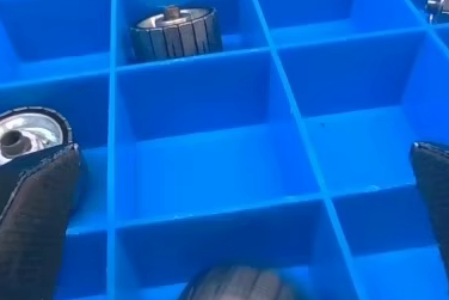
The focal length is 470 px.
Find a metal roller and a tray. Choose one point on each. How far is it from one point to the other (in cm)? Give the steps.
Metal roller: pixel (178, 32), depth ≈ 17.6 cm
Tray: pixel (258, 152), depth ≈ 16.2 cm
Gap across the image ≈ 5.2 cm
Depth gap = 17.6 − 16.2 = 1.4 cm
Distance = √(gap across the image² + depth gap²) = √(5.2² + 1.4²) = 5.4 cm
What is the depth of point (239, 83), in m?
0.159
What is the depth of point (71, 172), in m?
0.094
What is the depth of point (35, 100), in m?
0.154
